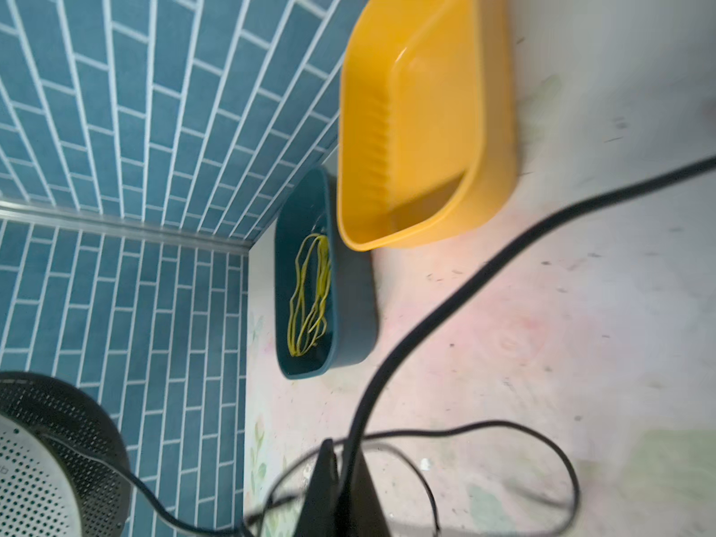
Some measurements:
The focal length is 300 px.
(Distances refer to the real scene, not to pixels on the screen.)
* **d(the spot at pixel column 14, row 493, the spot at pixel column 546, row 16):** 527 millimeters
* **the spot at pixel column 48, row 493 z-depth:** 214 millimeters
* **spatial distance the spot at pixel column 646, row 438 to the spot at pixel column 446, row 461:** 138 millimeters
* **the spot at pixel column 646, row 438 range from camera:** 166 millimeters
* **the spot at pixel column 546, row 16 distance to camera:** 241 millimeters
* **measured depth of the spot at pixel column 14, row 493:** 209 millimeters
